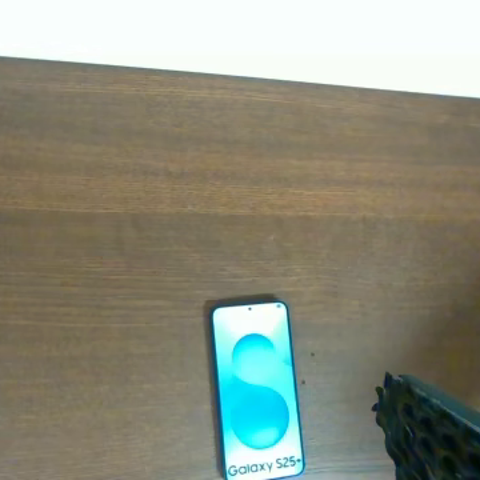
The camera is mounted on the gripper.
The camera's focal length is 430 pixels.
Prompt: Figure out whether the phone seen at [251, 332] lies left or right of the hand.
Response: Right

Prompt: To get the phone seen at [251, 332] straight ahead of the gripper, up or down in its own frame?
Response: Down

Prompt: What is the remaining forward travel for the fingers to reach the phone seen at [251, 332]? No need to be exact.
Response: Around 25 cm

